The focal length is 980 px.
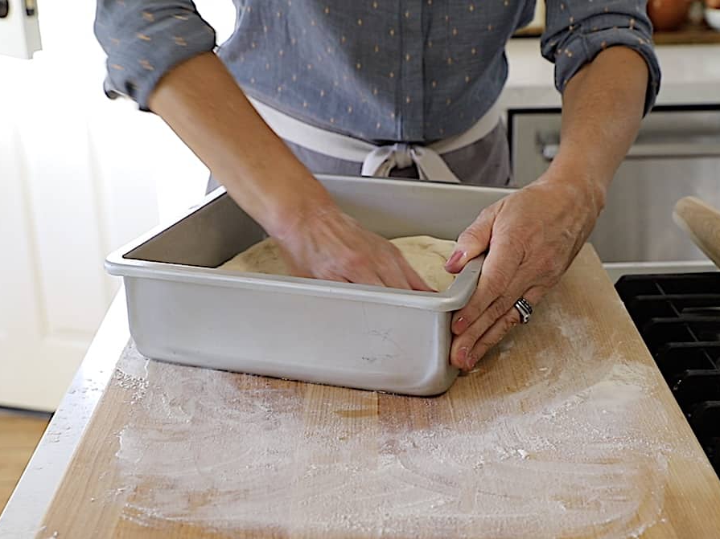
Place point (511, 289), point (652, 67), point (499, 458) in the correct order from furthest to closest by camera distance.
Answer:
point (652, 67), point (511, 289), point (499, 458)

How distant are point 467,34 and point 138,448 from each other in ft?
1.79

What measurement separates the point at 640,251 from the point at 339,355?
1065mm

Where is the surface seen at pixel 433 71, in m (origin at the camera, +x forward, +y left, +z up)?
(0.99, -0.07, 0.20)

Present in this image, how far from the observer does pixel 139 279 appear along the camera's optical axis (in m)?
0.74

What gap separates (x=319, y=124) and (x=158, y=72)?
0.24 m

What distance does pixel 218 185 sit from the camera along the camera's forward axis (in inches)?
41.3

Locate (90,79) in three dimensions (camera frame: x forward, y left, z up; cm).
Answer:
(193, 53, 37)

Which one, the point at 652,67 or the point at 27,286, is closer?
the point at 652,67

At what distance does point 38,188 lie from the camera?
205 cm

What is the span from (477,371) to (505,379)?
0.02 meters

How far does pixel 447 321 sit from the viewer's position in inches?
27.0

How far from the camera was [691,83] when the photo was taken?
1536mm

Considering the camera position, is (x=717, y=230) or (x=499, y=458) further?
(x=717, y=230)

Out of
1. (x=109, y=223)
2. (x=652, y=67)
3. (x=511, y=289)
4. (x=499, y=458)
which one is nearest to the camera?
(x=499, y=458)

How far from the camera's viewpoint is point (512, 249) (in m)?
0.77

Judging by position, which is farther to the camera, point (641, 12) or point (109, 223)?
point (109, 223)

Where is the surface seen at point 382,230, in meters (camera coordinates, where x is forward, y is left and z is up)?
(0.96, -0.02, 0.04)

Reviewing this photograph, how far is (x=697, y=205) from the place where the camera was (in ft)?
3.10

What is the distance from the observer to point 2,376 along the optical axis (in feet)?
7.42

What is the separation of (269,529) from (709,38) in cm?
154

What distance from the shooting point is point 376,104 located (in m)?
0.98

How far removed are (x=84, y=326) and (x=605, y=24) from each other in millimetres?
1498
